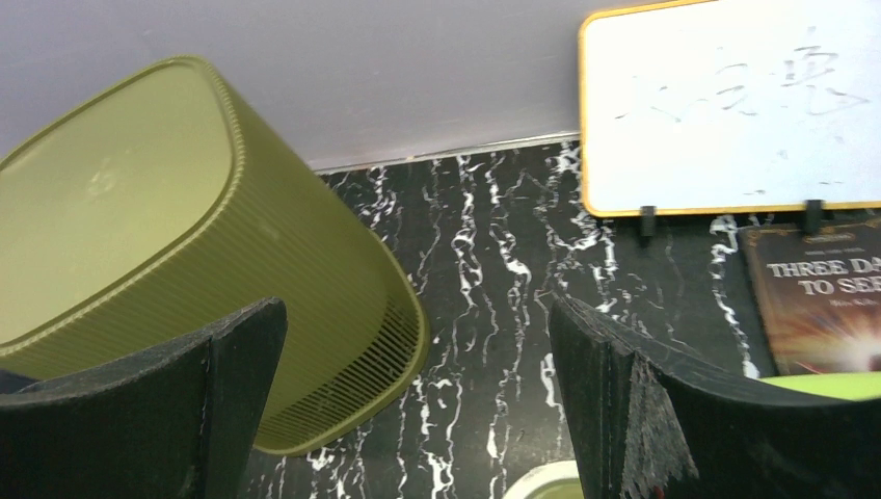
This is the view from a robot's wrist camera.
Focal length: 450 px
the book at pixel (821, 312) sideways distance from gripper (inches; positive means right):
+14
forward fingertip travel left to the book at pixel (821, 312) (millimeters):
127
